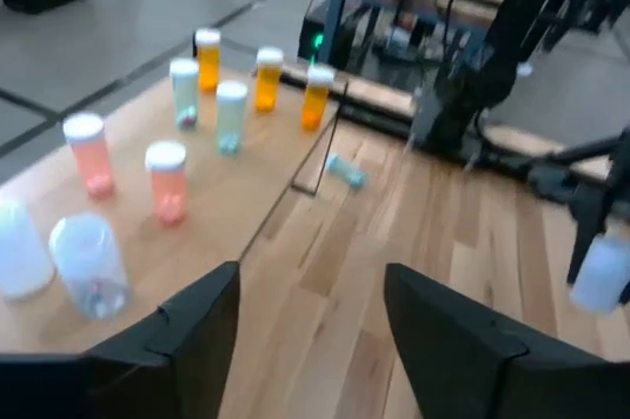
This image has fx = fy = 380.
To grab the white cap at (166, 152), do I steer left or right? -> Left
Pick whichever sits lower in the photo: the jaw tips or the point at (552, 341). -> The point at (552, 341)
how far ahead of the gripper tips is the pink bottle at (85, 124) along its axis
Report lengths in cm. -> 17.5 centimeters
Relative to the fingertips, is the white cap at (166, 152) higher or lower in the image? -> Higher
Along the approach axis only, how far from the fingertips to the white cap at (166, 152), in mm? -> 160 millimeters
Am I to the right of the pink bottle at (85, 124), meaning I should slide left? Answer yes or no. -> Yes
